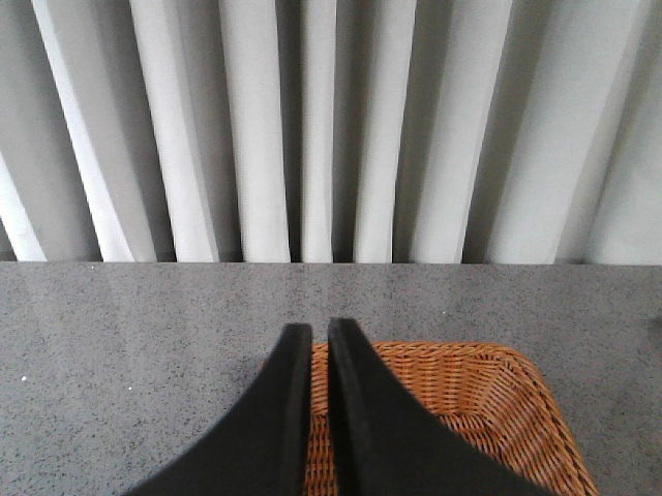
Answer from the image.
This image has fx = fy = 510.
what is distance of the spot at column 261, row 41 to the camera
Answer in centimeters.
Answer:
52.0 cm
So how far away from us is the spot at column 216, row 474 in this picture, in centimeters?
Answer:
6.1 cm
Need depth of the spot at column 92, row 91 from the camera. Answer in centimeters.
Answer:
53.4 cm
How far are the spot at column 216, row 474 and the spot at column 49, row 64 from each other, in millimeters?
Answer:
610 mm
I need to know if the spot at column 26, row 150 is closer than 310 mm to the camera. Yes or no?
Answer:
no
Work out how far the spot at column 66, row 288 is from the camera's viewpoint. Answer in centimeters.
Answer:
62.2 cm
